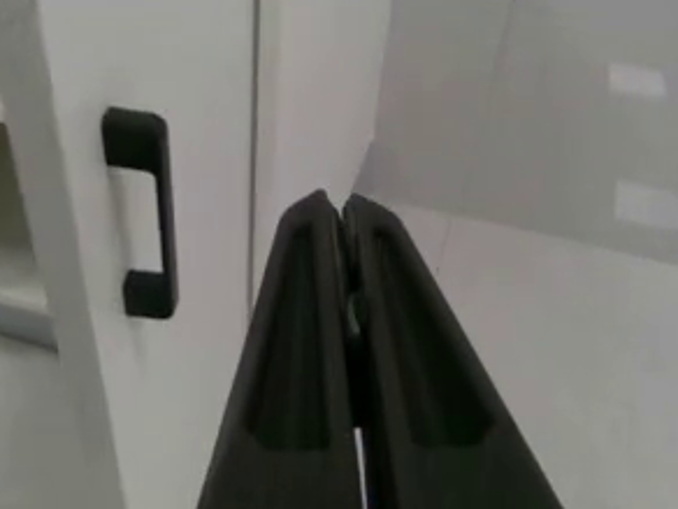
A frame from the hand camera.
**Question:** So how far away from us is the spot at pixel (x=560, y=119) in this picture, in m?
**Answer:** around 1.18 m

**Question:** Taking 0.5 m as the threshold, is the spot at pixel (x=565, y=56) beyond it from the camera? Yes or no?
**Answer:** yes

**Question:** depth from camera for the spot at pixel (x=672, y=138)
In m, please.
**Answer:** around 1.16 m

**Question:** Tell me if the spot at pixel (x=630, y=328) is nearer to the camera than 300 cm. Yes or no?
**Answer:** yes

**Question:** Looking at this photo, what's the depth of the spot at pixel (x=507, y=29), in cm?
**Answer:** around 111 cm

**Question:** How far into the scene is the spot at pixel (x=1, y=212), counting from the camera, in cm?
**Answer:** around 103 cm

